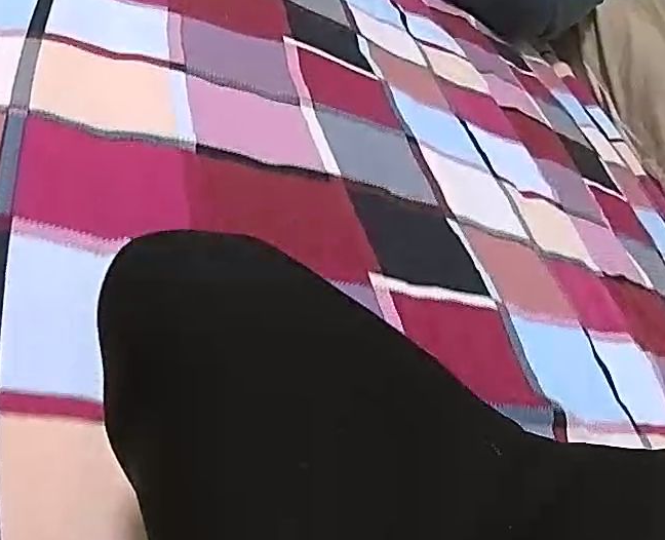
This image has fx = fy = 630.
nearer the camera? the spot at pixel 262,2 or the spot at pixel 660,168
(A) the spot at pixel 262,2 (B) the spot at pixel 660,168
A
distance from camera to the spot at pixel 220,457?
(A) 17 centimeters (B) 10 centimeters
B
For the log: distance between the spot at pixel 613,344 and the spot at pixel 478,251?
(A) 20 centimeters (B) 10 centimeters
B
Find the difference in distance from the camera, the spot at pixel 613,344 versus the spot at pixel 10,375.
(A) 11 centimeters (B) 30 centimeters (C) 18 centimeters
C
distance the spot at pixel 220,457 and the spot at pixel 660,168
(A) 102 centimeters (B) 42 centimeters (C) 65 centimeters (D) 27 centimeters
C
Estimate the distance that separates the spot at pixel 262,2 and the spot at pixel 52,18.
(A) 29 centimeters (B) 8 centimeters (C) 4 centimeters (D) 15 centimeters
D
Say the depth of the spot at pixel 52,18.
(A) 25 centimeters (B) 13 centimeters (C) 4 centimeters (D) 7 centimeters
A
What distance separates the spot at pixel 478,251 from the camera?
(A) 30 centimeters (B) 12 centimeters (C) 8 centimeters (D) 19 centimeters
A
